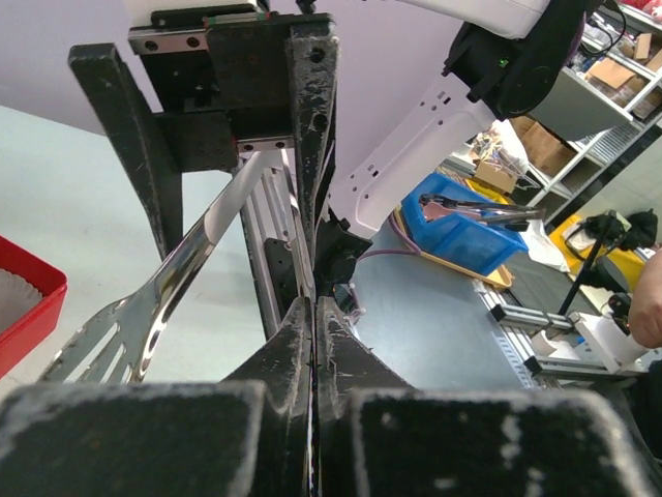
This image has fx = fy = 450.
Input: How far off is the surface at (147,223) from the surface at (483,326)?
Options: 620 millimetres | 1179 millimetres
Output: 620 millimetres
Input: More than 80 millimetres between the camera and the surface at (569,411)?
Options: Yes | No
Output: No
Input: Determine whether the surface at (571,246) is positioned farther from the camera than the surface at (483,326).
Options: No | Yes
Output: Yes
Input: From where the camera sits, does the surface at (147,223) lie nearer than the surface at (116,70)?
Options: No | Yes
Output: No
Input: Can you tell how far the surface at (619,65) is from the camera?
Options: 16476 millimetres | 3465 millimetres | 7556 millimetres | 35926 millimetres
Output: 3465 millimetres
